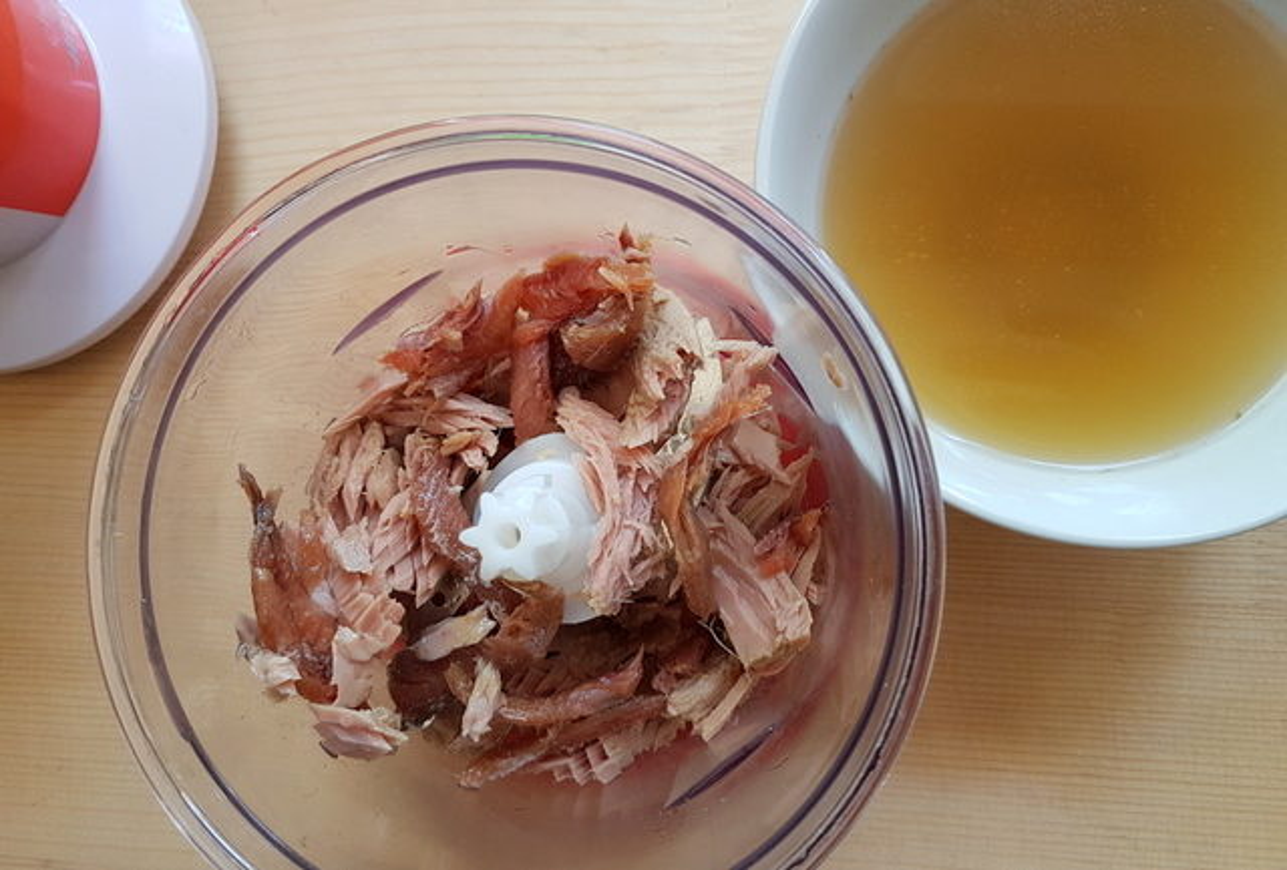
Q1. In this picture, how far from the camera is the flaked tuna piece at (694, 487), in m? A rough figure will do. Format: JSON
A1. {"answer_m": 0.30}

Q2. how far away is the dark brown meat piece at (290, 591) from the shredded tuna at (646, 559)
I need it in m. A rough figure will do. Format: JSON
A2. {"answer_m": 0.06}

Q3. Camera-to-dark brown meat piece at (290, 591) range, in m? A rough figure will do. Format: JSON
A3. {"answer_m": 0.31}

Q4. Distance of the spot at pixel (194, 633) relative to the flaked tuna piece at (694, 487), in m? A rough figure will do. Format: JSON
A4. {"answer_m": 0.09}

